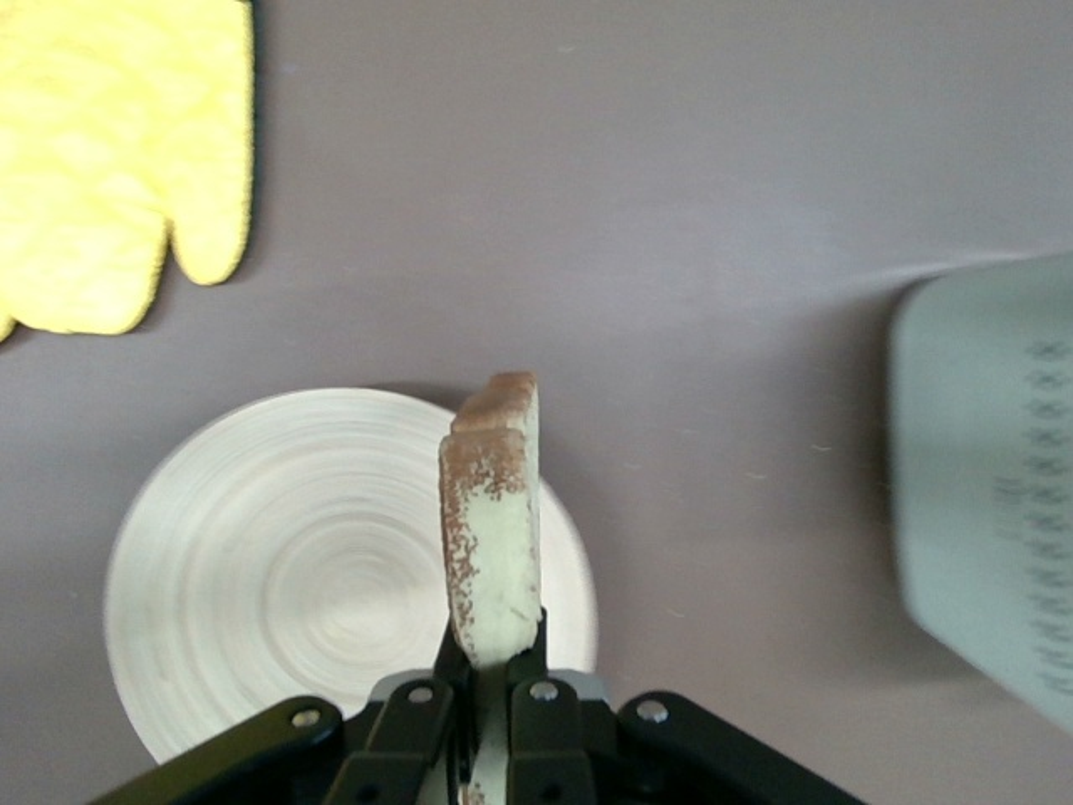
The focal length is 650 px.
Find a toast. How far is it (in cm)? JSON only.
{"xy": [492, 522], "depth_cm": 12.3}
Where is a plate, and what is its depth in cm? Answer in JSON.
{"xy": [304, 571], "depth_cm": 43.6}
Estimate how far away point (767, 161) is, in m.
0.42
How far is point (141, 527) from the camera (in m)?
0.42
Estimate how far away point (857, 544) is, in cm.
44.3
